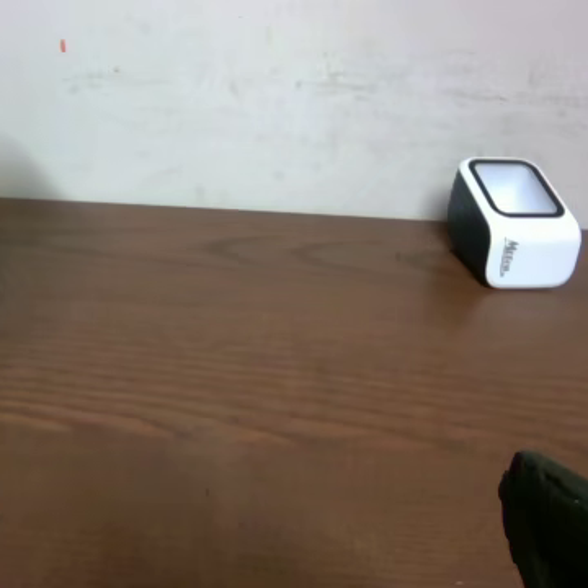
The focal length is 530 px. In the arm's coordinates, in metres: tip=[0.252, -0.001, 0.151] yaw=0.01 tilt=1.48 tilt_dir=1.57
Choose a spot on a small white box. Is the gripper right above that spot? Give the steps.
Small white box: at (512, 221)
Going straight down, the gripper lands: below the picture
Gap right in the picture: about 0.244 m
Gap up in the picture: about 0.365 m
Picture right, in the arm's axes = (cos(yaw), sin(yaw)) = (cos(0.01), sin(0.01)) = (1.000, 0.010)
Picture up, in the arm's axes = (-sin(yaw), cos(yaw)) = (-0.010, 1.000)
Move = gap right * picture right + gap up * picture up = 0.244 * (1.000, 0.010) + 0.365 * (-0.010, 1.000) = (0.240, 0.367) m
Target = tip + move = (0.252, -0.001) + (0.240, 0.367) = (0.492, 0.366) m
Length of the move = sqrt(0.240^2 + 0.367^2) = 0.439 m
Lined up (within 0.02 m)? 0.439 >= 0.02, so no
